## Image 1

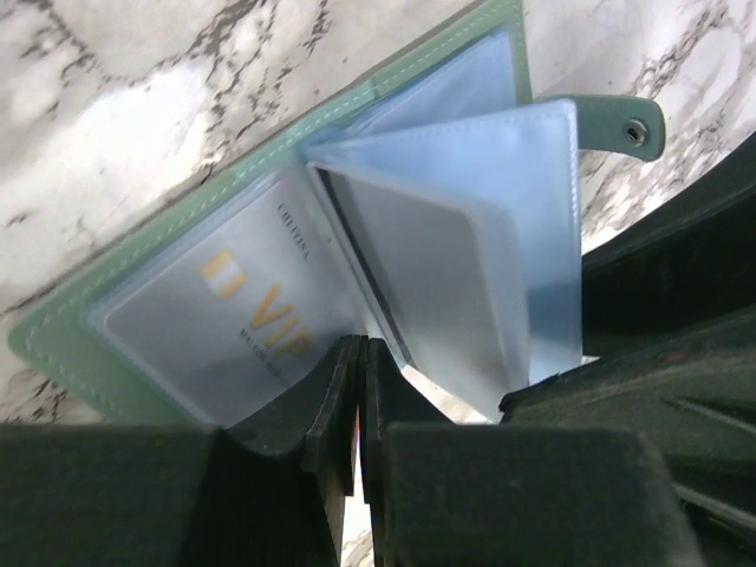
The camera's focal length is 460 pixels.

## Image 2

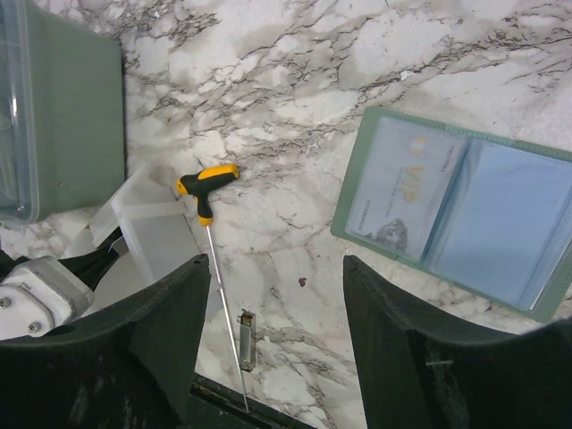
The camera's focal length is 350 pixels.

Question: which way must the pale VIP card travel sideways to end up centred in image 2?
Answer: left

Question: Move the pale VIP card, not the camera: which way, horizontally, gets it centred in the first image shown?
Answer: right

